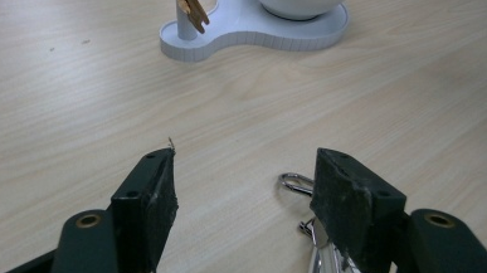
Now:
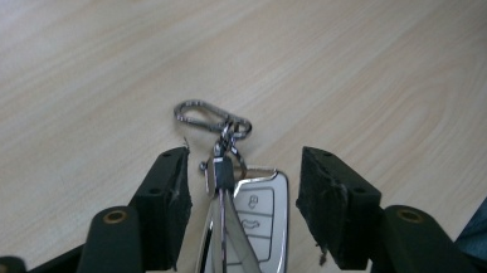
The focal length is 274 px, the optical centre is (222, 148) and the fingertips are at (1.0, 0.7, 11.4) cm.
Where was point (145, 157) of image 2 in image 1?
[254, 213]
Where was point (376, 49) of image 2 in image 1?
[438, 147]
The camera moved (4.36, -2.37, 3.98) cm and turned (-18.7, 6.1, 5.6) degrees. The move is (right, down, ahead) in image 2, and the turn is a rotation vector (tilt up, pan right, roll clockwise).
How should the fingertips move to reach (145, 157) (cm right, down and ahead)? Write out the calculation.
In image 1: (254, 213)
Lens distortion: small
Without the rotation = (254, 213) rotated by (18.7, -6.1, -5.6) degrees = (226, 120)
Shift in x = 226 − 145 = 81 px
Pixels from centre = 226 − 222 = 4 px
Depth = (focal length × move right − pixels from centre × move ahead) / shift = (274 × 4.36 − 4 × 3.98) / 81 = (1194.64 − 15.92) / 81 = 1178.72 / 81 = 14.6 cm
Right of the camera = (x − centre x) × depth / focal length = (145 − 222) × 14.6 / 274 = -4.1 cm
Down from the camera = (y − centre y) × depth / focal length = (157 − 148) × 14.6 / 274 = 0.5 cm
Offset = (right, down, depth) − fingertips = (-4.1, 0.5, 14.6) − (1.0, 0.7, 11.4) = (-5.1, -0.2, 3.2) cm
Would closing now pinch that exact spot? no
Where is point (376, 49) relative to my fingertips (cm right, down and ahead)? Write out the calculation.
In image 1: (438, 147)
Lens distortion: small
Without the rotation = (438, 147) rotated by (18.7, -6.1, -5.6) degrees = (401, 38)
Shift in x = 401 − 376 = 25 px
Pixels from centre = 401 − 222 = 179 px
Depth = (focal length × move right − pixels from centre × move ahead) / shift = (274 × 4.36 − 179 × 3.98) / 25 = (1194.64 − 712.42) / 25 = 482.22 / 25 = 19.3 cm
Right of the camera ≈ 11.0 cm
Down from the camera ≈ -7.1 cm
Offset = (right, down, depth) − fingertips = (11.0, -7.1, 19.3) − (1.0, 0.7, 11.4) = (10.0, -7.8, 7.9) cm
Would closing now pinch that exact spot? no
